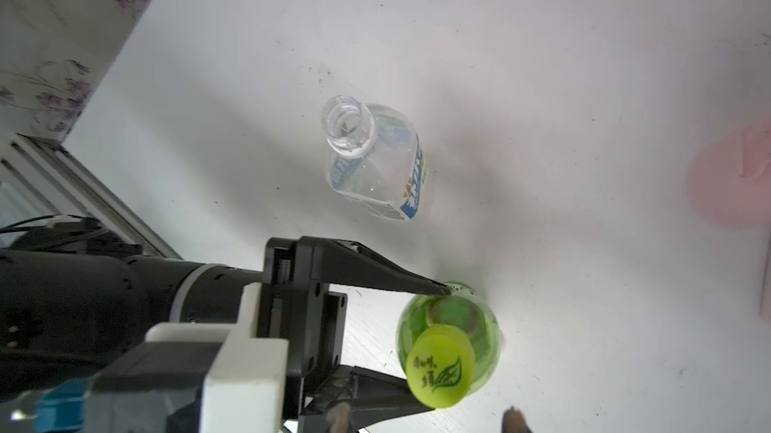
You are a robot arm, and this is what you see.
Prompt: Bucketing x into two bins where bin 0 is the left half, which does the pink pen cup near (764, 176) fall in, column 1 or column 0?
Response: column 1

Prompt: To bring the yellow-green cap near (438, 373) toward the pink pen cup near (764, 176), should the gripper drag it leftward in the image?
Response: no

